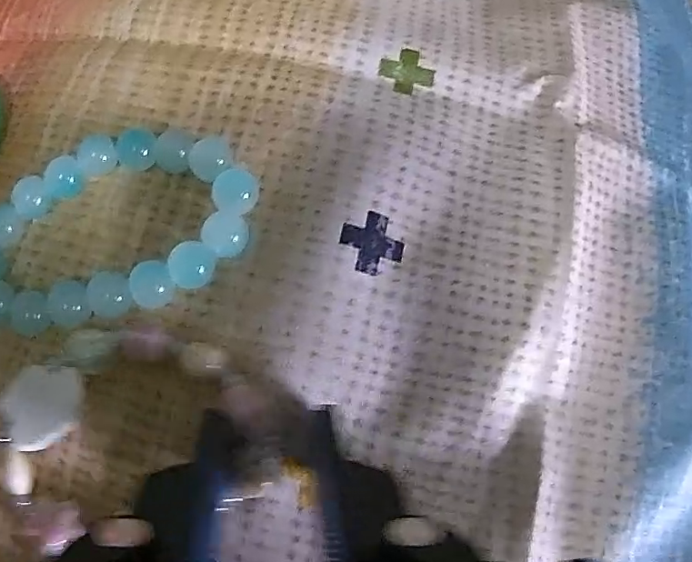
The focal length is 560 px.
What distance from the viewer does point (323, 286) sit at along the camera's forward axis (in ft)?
0.439

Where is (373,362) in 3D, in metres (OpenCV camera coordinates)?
(0.006, 0.019, 0.129)

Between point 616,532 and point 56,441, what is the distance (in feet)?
0.456

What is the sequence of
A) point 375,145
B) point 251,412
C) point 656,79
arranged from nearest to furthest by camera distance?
point 251,412 < point 375,145 < point 656,79

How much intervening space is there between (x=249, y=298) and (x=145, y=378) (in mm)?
31

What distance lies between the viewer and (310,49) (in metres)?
0.161

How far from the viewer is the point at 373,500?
3.52 inches

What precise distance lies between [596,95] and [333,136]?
0.092 meters

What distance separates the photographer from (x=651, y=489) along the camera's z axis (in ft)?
0.408

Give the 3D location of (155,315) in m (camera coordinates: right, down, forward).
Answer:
(-0.045, 0.008, 0.128)

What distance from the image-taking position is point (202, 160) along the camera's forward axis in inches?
5.60

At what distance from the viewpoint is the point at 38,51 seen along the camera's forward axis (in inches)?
6.23

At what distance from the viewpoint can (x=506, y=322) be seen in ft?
0.445

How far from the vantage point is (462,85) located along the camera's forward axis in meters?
0.161

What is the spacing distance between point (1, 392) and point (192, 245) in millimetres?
61

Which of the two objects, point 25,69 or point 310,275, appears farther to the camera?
point 25,69

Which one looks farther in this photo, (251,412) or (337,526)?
(251,412)

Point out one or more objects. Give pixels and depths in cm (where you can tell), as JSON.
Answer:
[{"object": "light blue bead bracelet", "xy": [112, 233]}, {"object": "patterned striped cloth", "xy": [598, 154], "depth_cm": 15.8}, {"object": "pale white-and-pink bracelet", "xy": [42, 406]}]
